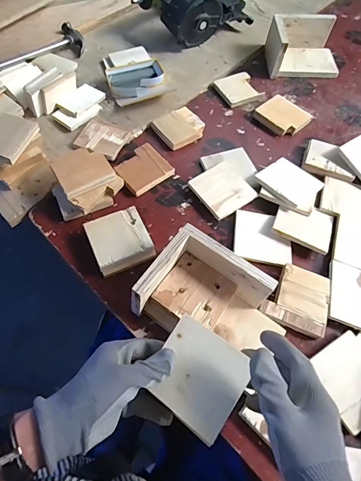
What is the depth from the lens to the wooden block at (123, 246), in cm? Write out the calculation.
Edges: (92, 252), (147, 230)
Real size across the line of sight ≈ 9.5 cm
Size in pixels = √((147 − 92)² + (252 − 230)²) = 59 px
Focal length ≈ 340 px
Depth = focal length × real size ÷ size in pixels = 340 × 9.5 ÷ 59 = 54.7 cm
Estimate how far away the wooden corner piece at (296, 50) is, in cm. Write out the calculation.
Edges: (264, 54), (332, 54)
Real size across the line of sight ≈ 16.2 cm
Size in pixels = 332 − 264 = 68 px
Depth = focal length × real size ÷ size in pixels = 340 × 16.2 ÷ 68 = 81.0 cm
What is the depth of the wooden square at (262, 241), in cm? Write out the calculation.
Edges: (233, 242), (290, 242)
Real size across the line of sight ≈ 9.6 cm
Size in pixels = 290 − 233 = 57 px
Depth = focal length × real size ÷ size in pixels = 340 × 9.6 ÷ 57 = 57.3 cm
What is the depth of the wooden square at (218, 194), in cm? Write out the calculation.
Edges: (206, 170), (238, 209)
Real size across the line of sight ≈ 9.1 cm
Size in pixels = √((238 − 206)² + (209 − 170)²) = 50 px
Depth = focal length × real size ÷ size in pixels = 340 × 9.1 ÷ 50 = 61.9 cm
